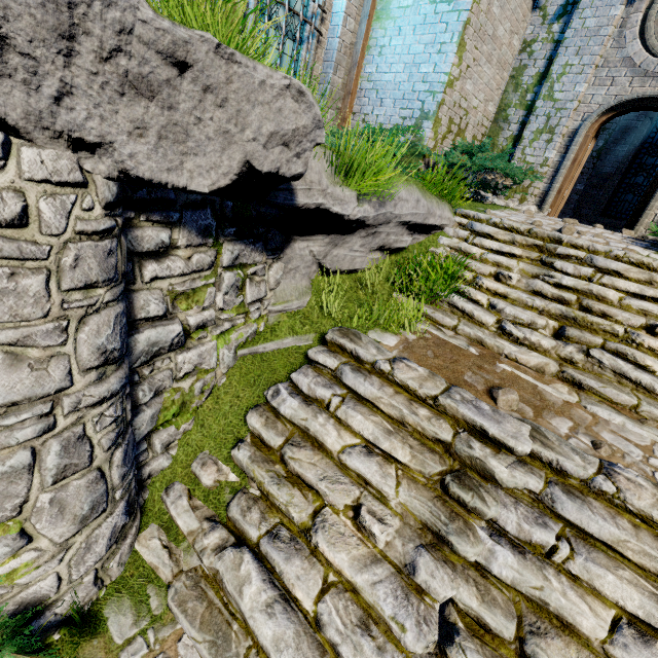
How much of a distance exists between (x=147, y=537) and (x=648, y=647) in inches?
162

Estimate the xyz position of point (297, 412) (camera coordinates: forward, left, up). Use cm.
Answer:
(371, 35, -95)

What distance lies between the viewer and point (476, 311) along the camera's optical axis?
5.10 m

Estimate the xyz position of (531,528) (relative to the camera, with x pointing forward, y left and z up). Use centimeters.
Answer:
(280, -172, -170)

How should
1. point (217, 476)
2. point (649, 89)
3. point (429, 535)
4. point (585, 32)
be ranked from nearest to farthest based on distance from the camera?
point (429, 535), point (217, 476), point (649, 89), point (585, 32)

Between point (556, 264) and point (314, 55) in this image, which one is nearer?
point (556, 264)

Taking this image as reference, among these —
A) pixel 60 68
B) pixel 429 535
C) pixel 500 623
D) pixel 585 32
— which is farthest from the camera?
pixel 585 32

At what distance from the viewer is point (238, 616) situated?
272cm

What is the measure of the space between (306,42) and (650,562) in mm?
10776

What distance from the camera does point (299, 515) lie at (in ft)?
9.95

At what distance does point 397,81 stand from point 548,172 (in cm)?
471

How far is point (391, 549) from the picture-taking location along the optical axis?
9.39 feet

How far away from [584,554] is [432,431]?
149cm

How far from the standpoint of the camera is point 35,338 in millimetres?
2053

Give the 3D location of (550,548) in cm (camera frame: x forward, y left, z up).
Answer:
(282, -190, -188)

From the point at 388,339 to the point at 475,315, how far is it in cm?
156

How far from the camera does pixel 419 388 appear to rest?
12.2ft

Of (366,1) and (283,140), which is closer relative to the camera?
(283,140)

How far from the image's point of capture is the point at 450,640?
2480 mm

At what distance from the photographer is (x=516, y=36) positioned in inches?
344

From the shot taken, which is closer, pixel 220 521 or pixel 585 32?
pixel 220 521

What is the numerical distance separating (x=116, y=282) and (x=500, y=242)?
254 inches

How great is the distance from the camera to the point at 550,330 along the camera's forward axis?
498 centimetres
